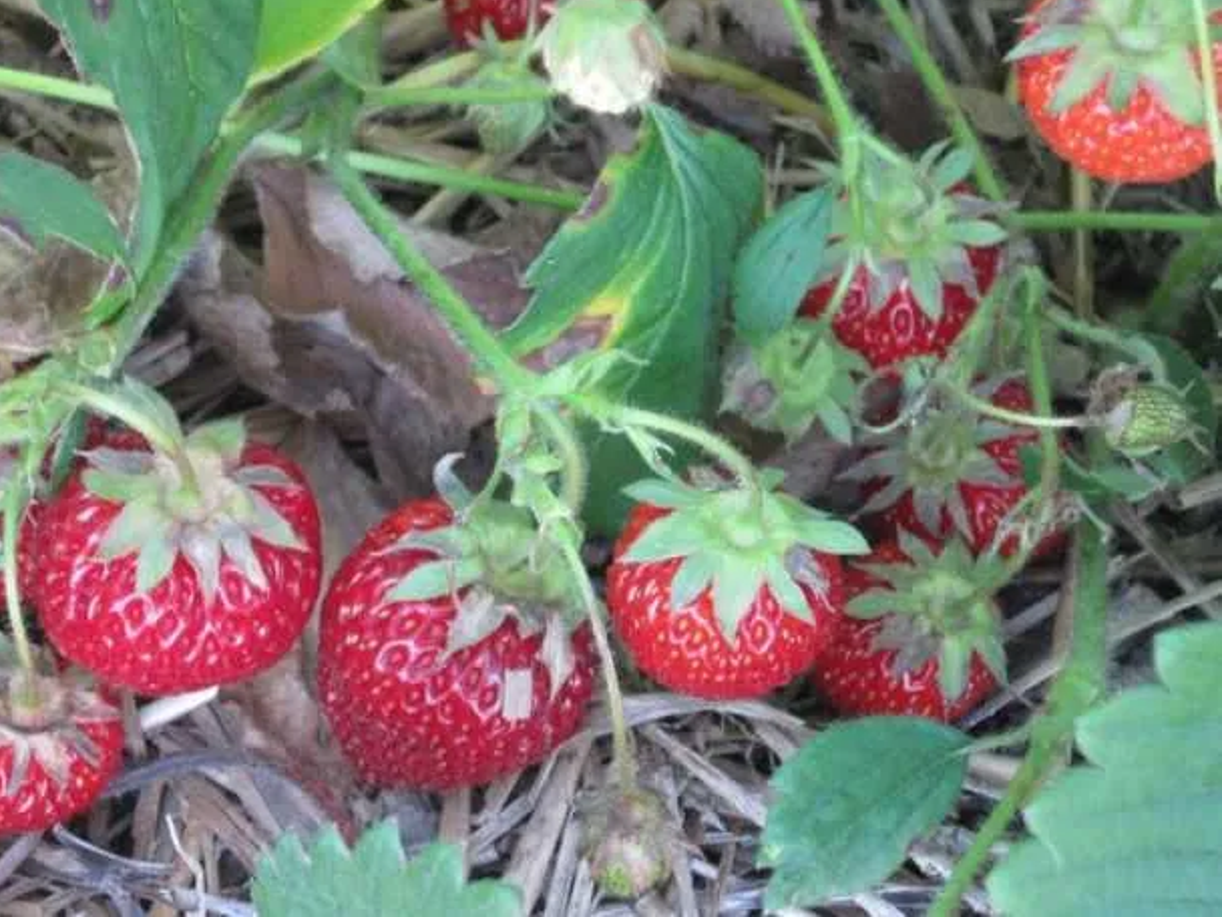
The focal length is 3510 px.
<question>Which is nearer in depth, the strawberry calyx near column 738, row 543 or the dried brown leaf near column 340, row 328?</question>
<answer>That would be the strawberry calyx.</answer>
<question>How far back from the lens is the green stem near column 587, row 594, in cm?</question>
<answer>Looks like 40.5 centimetres.</answer>
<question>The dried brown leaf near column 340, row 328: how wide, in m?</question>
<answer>0.031 metres wide.</answer>
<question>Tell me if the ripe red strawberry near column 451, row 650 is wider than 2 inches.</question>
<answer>No.</answer>
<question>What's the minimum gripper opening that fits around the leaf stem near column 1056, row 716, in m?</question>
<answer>Around 0.003 metres, I'd say.</answer>
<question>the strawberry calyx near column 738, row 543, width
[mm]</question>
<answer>I'd say 27 millimetres.</answer>
